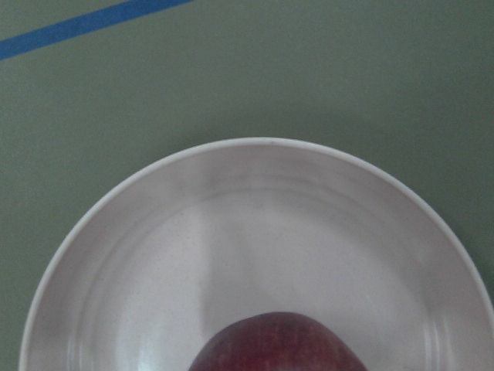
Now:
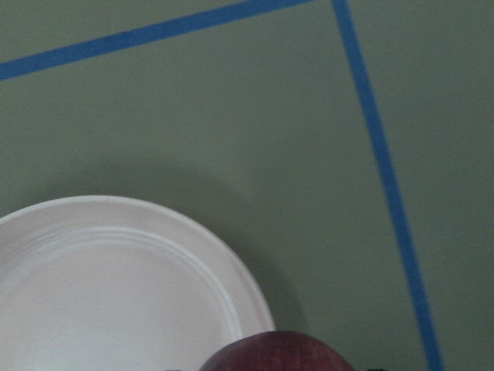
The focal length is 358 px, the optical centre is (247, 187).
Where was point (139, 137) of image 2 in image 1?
[260, 96]
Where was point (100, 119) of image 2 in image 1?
[217, 75]
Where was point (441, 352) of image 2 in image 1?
out of view
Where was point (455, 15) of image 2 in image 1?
out of view
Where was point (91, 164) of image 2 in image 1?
[207, 125]
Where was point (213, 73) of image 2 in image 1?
[344, 21]
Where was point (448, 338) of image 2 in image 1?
out of view
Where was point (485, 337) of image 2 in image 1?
out of view
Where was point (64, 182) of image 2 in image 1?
[178, 146]
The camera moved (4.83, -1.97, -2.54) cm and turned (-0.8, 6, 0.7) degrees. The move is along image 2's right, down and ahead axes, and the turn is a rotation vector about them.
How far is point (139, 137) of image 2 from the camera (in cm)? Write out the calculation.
Match in image 1: (260, 96)
Lens distortion: small
Corrected for the turn = (260, 96) rotated by (0.8, -6, -0.7) degrees = (221, 91)
Parallax in x = 221 - 139 = 82 px
Pixels from centre = 221 - 247 = -26 px
Depth = (focal length · move right - pixels from centre · move ahead) / parallax = (358 · 4.83 - (-26) · (-2.54)) / 82 = (1729.14 - 66.04) / 82 = 1663.1 / 82 = 20.3 cm
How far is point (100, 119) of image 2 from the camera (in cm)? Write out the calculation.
Match in image 1: (217, 75)
Lens distortion: small
Corrected for the turn = (217, 75) rotated by (0.8, -6, -0.7) degrees = (177, 68)
Parallax in x = 177 - 100 = 77 px
Pixels from centre = 177 - 247 = -70 px
Depth = (focal length · move right - pixels from centre · move ahead) / parallax = (358 · 4.83 - (-70) · (-2.54)) / 77 = (1729.14 - 177.8) / 77 = 1551.34 / 77 = 20.1 cm
